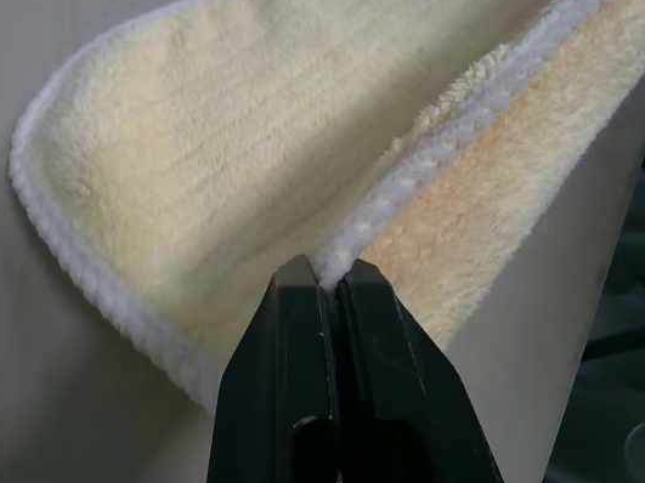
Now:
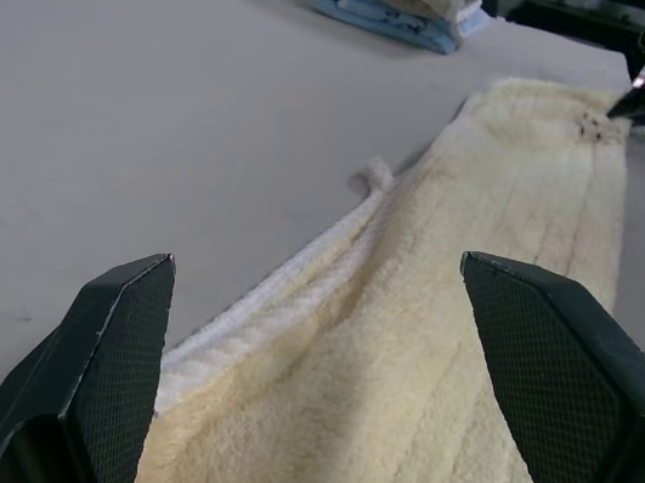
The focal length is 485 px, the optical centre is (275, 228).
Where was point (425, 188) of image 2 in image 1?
out of view
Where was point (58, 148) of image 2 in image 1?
out of view
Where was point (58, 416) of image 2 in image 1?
on the gripper
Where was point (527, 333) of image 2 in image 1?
on the gripper
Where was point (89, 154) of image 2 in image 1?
out of view
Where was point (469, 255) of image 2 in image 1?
on the gripper
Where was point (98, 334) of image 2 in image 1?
on the gripper
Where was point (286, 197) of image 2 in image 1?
out of view
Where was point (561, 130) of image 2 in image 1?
out of view
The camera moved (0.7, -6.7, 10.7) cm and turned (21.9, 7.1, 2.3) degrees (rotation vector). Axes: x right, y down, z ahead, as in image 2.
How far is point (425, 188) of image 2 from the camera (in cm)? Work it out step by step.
In image 1: out of view, so can't triangulate
Depth ≈ 23.8 cm
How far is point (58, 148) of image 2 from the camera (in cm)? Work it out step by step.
In image 1: out of view, so can't triangulate
Depth ≈ 23.0 cm
